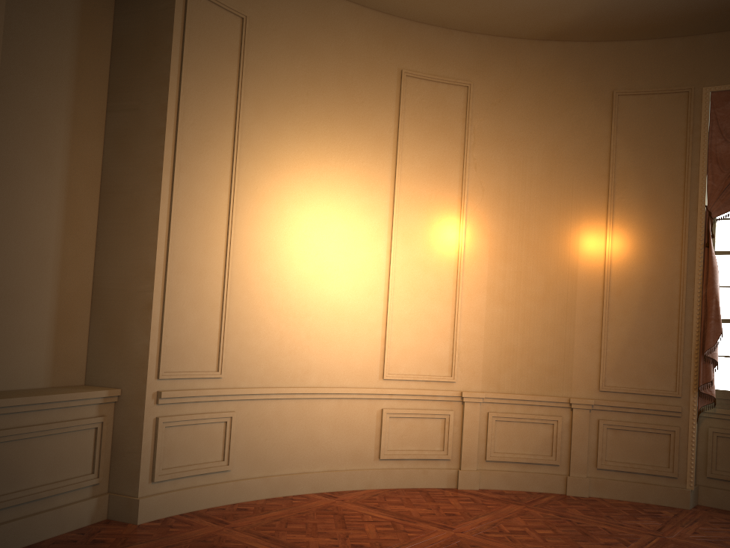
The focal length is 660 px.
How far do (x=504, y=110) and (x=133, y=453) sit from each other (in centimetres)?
440

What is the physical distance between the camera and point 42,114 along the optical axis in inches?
173

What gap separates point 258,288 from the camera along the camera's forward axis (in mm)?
5306

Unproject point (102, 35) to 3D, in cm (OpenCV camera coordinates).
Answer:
(-186, -169, 486)

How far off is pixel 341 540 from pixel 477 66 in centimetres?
441

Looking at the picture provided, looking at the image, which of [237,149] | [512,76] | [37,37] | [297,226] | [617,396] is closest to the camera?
[37,37]

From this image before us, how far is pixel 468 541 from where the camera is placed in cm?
441

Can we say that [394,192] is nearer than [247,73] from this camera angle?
No

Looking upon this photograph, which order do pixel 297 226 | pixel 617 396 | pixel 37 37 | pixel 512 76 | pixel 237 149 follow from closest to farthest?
pixel 37 37, pixel 237 149, pixel 297 226, pixel 617 396, pixel 512 76

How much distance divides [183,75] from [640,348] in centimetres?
447

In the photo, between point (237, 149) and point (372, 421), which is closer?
point (237, 149)

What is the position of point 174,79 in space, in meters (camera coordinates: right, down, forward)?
(-1.33, -1.35, 4.76)

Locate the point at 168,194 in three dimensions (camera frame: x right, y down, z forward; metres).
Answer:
(-1.37, -0.55, 4.70)

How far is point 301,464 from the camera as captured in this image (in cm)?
550

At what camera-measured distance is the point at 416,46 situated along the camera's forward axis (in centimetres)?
620

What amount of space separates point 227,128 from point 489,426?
3.46 m

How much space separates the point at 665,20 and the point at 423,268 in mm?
3028

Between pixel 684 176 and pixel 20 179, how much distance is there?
17.5 feet

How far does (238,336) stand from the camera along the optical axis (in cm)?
517

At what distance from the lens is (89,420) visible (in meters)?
4.37

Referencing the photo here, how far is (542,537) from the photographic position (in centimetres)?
457

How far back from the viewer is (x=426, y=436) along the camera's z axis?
598 cm
